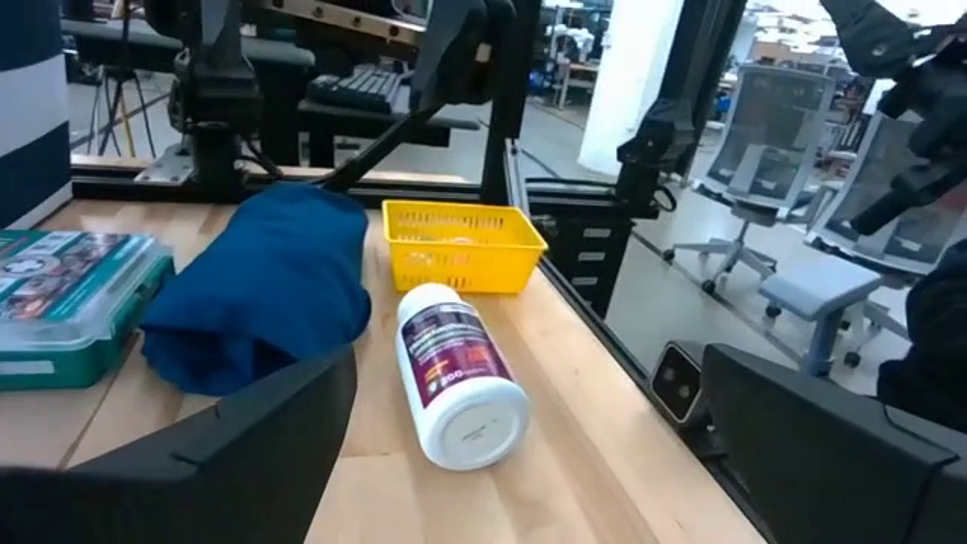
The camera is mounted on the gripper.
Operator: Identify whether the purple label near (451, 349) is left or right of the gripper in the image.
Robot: left
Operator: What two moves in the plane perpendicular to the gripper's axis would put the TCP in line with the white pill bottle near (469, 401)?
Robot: 21 millimeters left and 95 millimeters down
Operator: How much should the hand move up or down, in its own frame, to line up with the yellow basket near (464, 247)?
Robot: 71 millimeters down
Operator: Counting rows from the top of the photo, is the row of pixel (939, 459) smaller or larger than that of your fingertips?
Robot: larger
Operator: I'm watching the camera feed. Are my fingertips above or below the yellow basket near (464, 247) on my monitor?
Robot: below
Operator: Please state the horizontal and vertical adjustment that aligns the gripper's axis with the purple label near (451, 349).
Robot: 32 millimeters left and 82 millimeters down
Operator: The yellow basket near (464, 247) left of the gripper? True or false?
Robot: true
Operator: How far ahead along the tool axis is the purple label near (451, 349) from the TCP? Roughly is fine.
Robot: about 157 millimeters
